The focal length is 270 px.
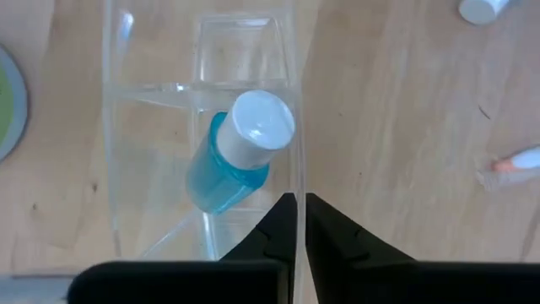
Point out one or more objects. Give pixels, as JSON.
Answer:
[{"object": "small clear plastic cup", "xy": [203, 101]}]

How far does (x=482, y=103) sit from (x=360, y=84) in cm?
8.7

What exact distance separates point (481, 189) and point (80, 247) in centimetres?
30.4

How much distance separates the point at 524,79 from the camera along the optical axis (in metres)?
0.189

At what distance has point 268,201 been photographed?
0.202m

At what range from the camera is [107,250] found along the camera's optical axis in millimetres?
210

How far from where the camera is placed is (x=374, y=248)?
2.49 inches

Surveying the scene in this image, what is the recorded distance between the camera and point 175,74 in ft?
0.646

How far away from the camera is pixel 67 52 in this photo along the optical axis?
198mm

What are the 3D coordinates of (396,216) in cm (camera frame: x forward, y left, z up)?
(20.0, -9.1, -4.5)

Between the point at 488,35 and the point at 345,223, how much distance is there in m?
0.197

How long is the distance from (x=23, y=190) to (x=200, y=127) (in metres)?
0.147

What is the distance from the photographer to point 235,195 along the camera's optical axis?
11.0cm

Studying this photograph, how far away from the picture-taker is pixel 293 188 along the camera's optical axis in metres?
0.200

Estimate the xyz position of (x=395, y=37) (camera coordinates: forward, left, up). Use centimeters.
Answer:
(19.0, -8.6, 8.2)
